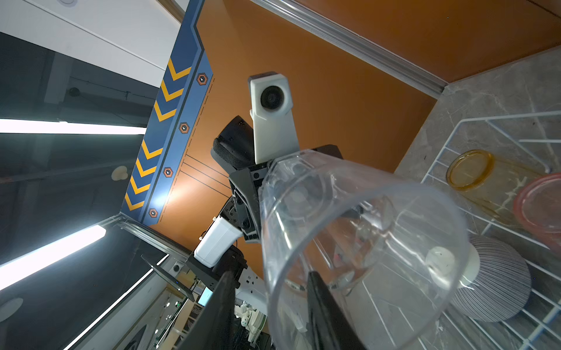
How far does point [464, 316] lie from the point of view of this shot?
1) 18.4 cm
2) 30.8 cm
Answer: 2)
in the picture how much farther away point [55, 46] is than point [211, 81]
1) 57.2 cm
2) 13.7 cm
3) 116.8 cm
4) 28.0 cm
Answer: 1)
Estimate how far from the lens point [69, 168] is.
1) 148.1 cm
2) 309.3 cm
3) 214.0 cm
4) 447.2 cm
Answer: 3)
